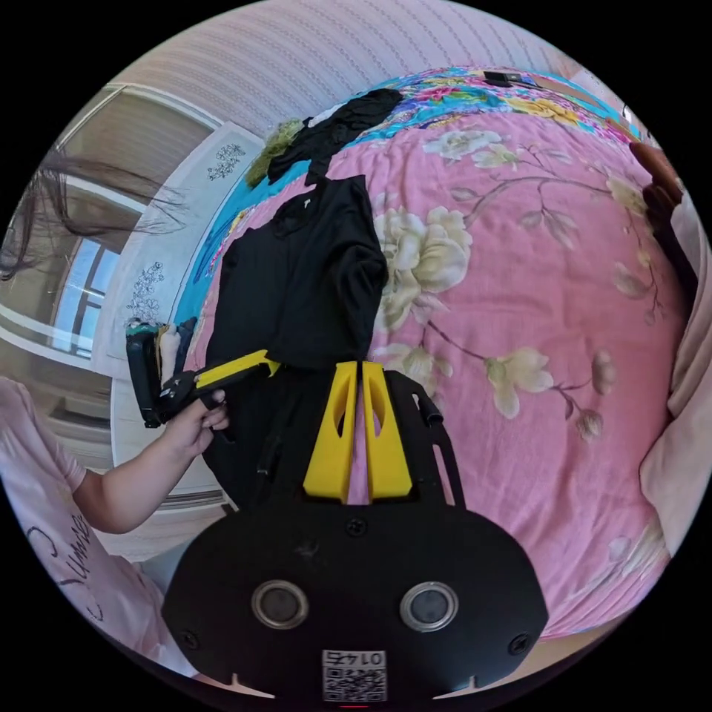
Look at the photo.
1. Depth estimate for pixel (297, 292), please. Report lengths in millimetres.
313 mm
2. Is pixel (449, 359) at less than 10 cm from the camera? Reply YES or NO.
NO
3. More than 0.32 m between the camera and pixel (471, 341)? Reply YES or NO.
NO
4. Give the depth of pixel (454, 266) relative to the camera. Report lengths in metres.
0.203 m
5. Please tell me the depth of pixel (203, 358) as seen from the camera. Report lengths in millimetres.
541 mm
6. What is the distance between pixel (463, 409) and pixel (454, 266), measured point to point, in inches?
6.1 in
